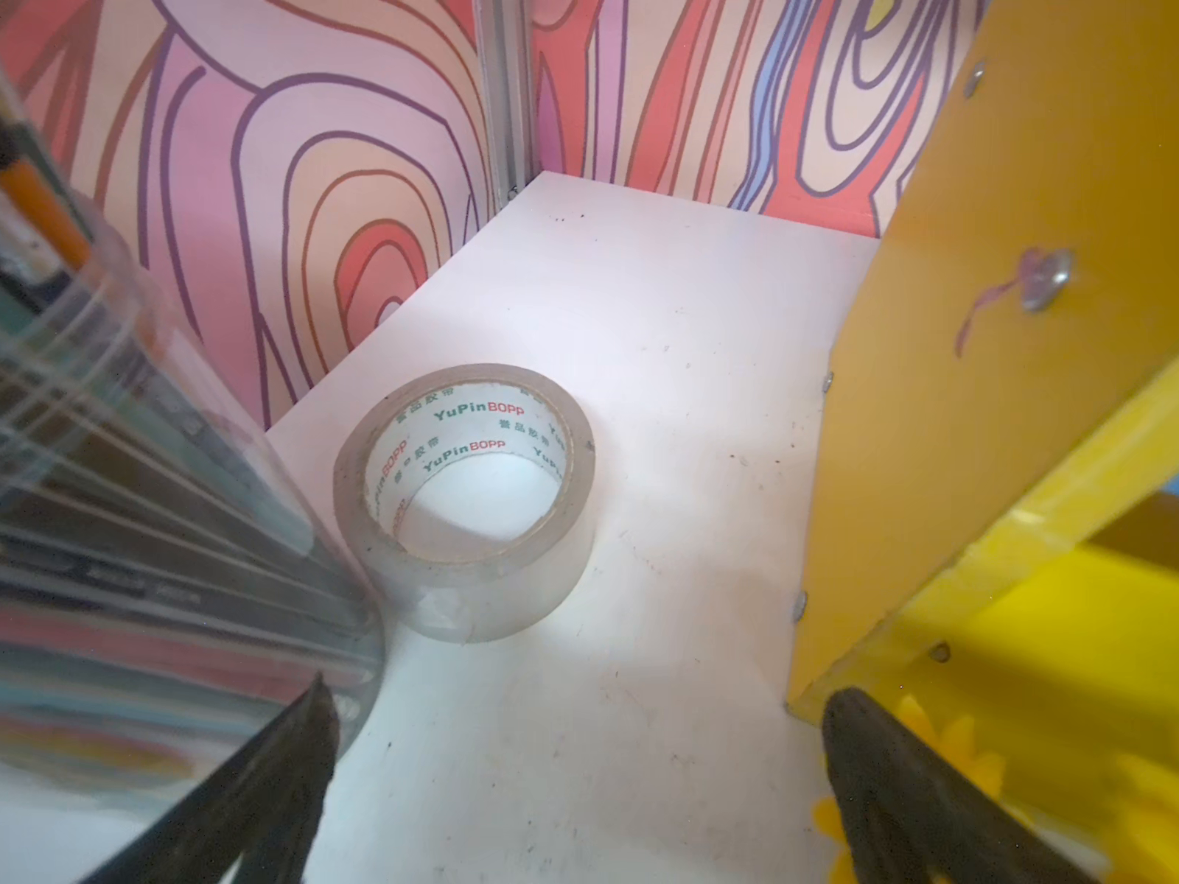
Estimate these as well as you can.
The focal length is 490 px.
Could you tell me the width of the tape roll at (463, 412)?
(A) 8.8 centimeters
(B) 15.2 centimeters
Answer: (A)
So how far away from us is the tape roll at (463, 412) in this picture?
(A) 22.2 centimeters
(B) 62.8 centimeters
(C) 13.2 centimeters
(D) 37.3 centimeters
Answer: (A)
